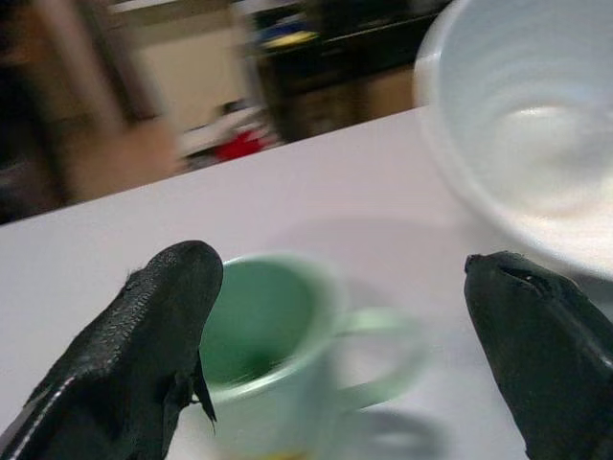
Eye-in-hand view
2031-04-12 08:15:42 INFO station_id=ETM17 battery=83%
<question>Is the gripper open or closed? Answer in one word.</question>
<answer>Open</answer>
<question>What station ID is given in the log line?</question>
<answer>The station ID is ETM17.</answer>
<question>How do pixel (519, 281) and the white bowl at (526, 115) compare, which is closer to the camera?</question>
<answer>Should be pixel (519, 281).</answer>
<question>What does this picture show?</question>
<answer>A gripper with two dark fingers is reaching towards a green mug on a white table, with a white round container to the right and a blurry room behind.</answer>
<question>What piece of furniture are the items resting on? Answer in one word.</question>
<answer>Table</answer>
